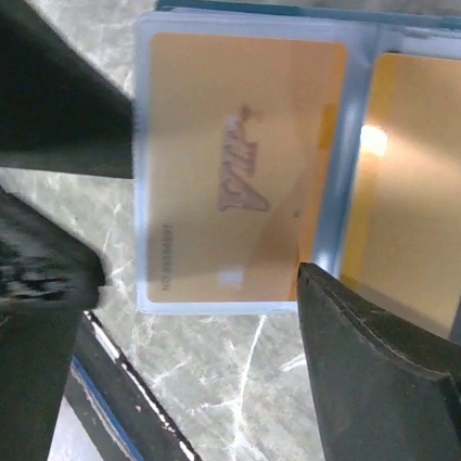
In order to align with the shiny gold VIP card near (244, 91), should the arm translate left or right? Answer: right
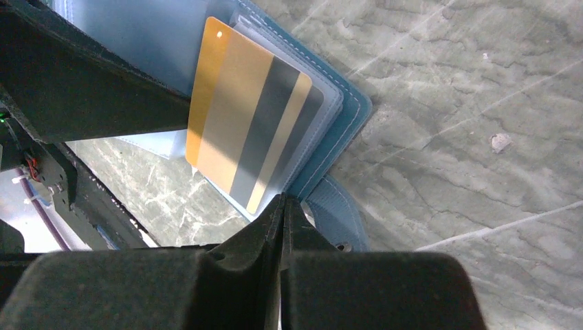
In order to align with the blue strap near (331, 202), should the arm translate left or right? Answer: right
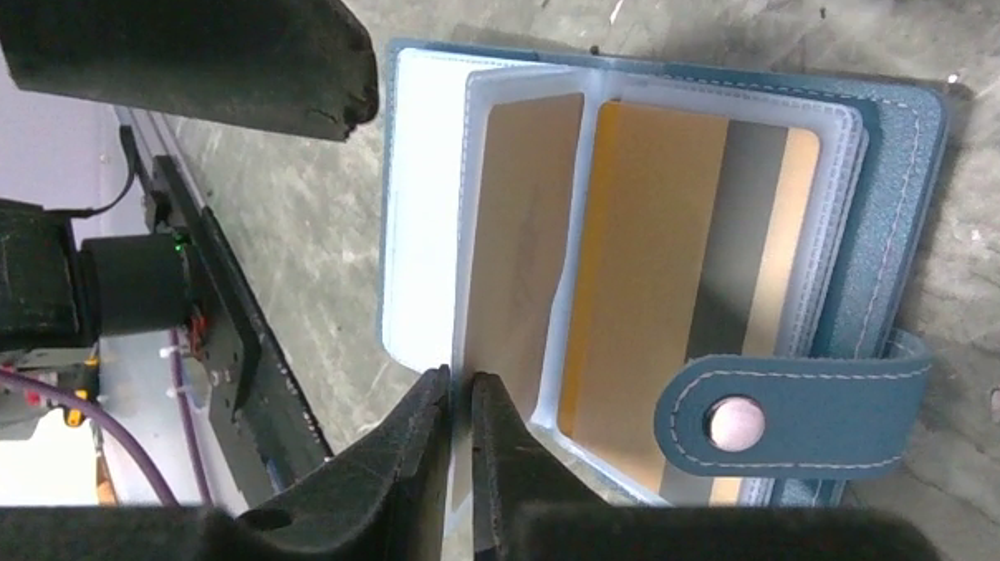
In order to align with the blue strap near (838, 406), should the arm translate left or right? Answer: right
